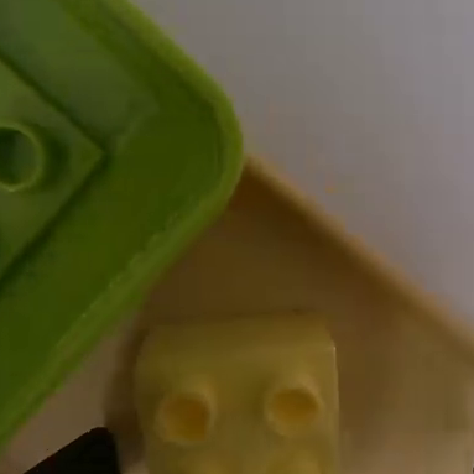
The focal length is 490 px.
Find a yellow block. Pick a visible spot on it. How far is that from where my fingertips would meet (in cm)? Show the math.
Where the fingertips would meet: pixel (298, 452), depth ~ 9.5 cm
Yellow block: pixel (243, 435), depth ~ 8.0 cm
Forward = object depth - fingertip depth = 8.0 - 9.5 = -1.5 cm
Right of the fingertips ~ -0.9 cm
Down from the fingertips ~ -0.8 cm
Total distance = sqrt(forward**2 + right**2 + down**2) = sqrt((-1.5)**2 + (-0.9)**2 + (-0.8)**2) = 1.9 cm
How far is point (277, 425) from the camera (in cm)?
7.8
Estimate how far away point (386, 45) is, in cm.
8.8
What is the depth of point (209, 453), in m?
0.080
